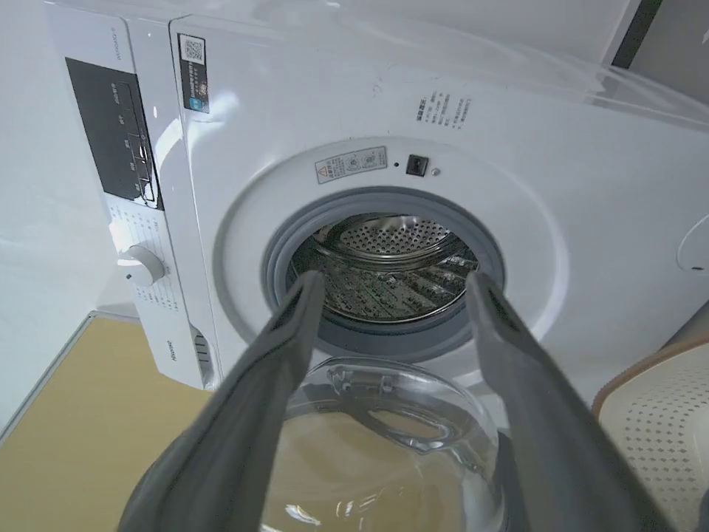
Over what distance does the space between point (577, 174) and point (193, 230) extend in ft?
1.465

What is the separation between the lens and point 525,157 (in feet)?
1.126

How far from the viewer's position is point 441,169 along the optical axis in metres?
0.367

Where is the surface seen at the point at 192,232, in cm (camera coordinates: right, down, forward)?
(-19.9, -4.2, 46.5)

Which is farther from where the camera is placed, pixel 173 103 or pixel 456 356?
pixel 456 356

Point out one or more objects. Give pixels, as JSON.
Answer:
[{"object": "drum", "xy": [391, 287]}]

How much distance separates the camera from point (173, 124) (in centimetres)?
38.6

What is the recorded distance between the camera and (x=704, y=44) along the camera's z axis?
51.1 cm

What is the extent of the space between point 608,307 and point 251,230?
494 mm

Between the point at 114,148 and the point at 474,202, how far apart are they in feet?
1.304

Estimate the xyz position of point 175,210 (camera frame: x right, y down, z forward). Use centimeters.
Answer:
(-21.1, -6.7, 44.8)

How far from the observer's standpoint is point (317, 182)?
0.401m

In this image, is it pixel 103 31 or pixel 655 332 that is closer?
pixel 103 31

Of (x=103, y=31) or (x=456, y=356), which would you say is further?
(x=456, y=356)

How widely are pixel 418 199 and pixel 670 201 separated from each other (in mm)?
293

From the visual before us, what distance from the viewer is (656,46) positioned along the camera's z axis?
60.8 centimetres

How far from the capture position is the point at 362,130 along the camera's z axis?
1.134 ft

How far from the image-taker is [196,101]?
36.1cm
